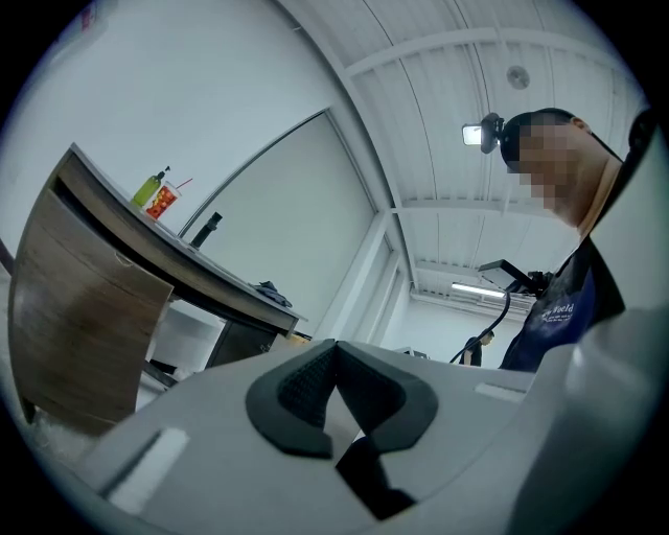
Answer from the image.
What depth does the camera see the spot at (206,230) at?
56.4 centimeters.
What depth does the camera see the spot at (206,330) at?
70.7 centimeters.
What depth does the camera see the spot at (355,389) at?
8.3 centimeters.
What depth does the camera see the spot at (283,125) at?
88.6 centimeters.
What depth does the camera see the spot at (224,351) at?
63.6 centimeters.
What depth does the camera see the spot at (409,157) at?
172.9 centimeters.
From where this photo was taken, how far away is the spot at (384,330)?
311.6 centimeters.
